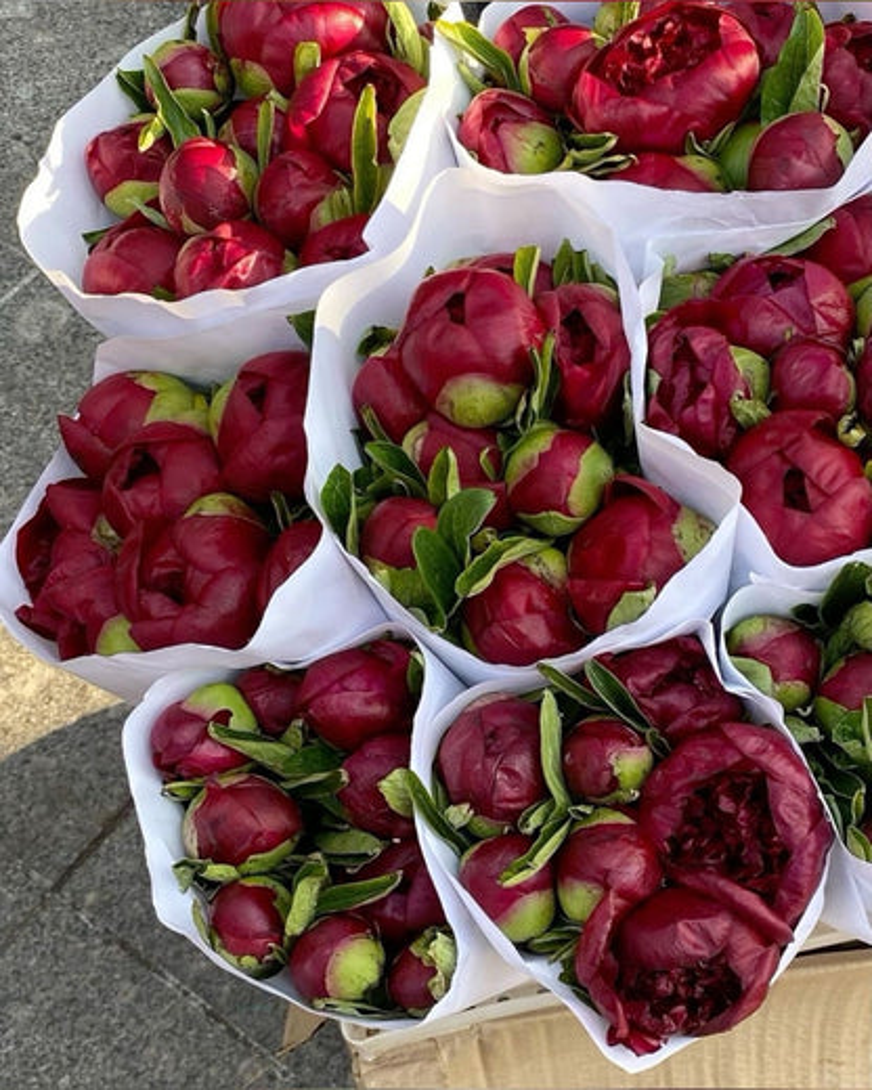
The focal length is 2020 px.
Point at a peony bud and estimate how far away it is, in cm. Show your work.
Location: (629, 552)
Opposite edges: (579, 619), (671, 497)
Size in the image = sqrt((671 - 579)**2 + (619 - 497)**2) = 153 px
Real size ~ 5.6 cm
Depth = focal length * real size / size in the image = 2020 * 5.6 / 153 = 73.9 cm
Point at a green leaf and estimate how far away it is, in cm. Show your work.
Location: (365, 154)
Opposite edges: (365, 210), (367, 84)
Size in the image = sqrt((367 - 365)**2 + (210 - 84)**2) = 126 px
Real size ~ 5.4 cm
Depth = focal length * real size / size in the image = 2020 * 5.4 / 126 = 86.6 cm
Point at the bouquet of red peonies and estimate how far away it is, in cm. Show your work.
Location: (504, 439)
Opposite edges: (424, 204), (575, 652)
Size in the image = sqrt((575 - 424)**2 + (652 - 204)**2) = 473 px
Real size ~ 18.1 cm
Depth = focal length * real size / size in the image = 2020 * 18.1 / 473 = 77.3 cm
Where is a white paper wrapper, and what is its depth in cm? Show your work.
Location: (390, 307)
Opposite edges: (407, 240), (655, 634)
Size in the image = sqrt((655 - 407)**2 + (634 - 240)**2) = 466 px
Real size ~ 19.2 cm
Depth = focal length * real size / size in the image = 2020 * 19.2 / 466 = 83.2 cm
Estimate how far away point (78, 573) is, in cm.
82.8
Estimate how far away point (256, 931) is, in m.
0.748
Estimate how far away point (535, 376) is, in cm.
77.0
